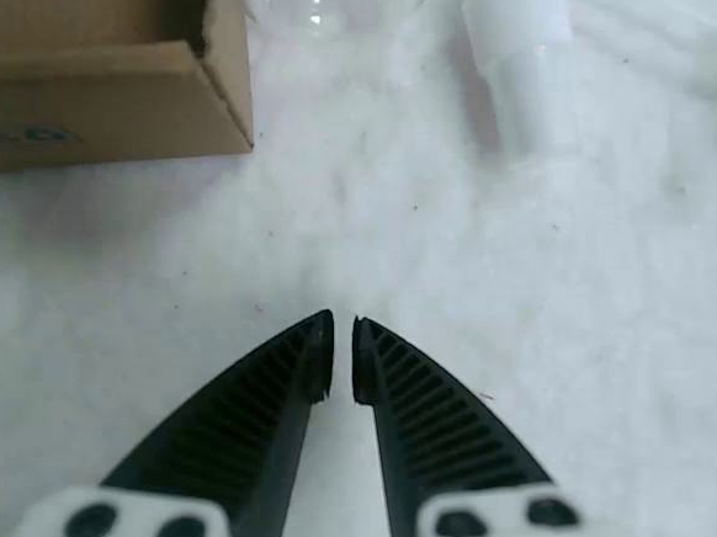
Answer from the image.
The distance between the lens and point [25, 387] is 14.4 cm.
Relative to the camera, point [338, 492] sits at a depth of 14.1 cm.
The photo places point [239, 202] at a depth of 14.6 cm.
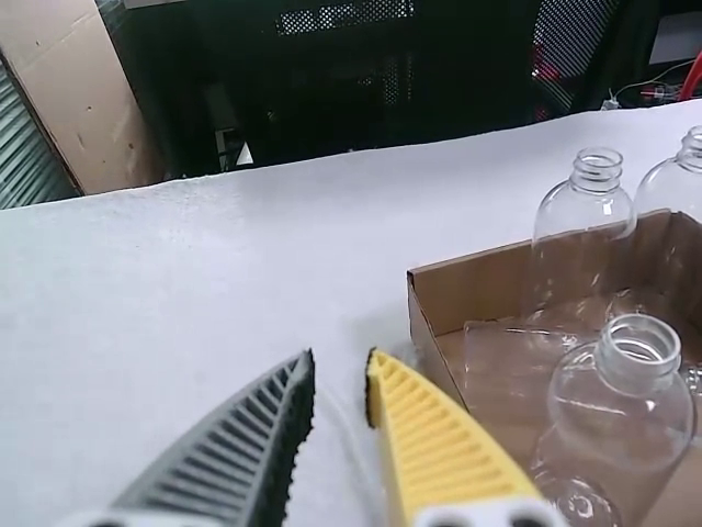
The distance between the lens and point [568, 214] is 21.6 cm.
Relative to the camera, point [191, 157] sits at a depth of 173.2 cm.
The photo places point [170, 253] at a depth of 37.4 cm.
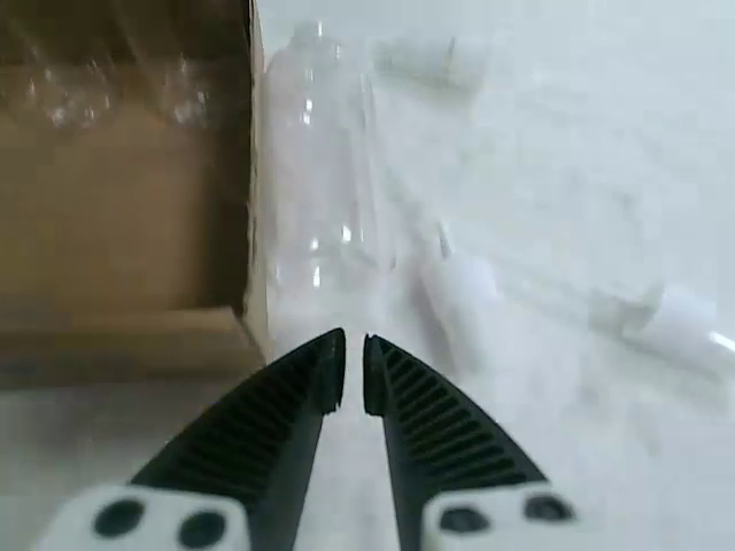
The distance between the lens and point [573, 220] is 20.9 cm.
Relative to the camera, point [117, 109] sits at a depth of 21.0 cm.
The photo places point [226, 130] at a depth of 21.0 cm.
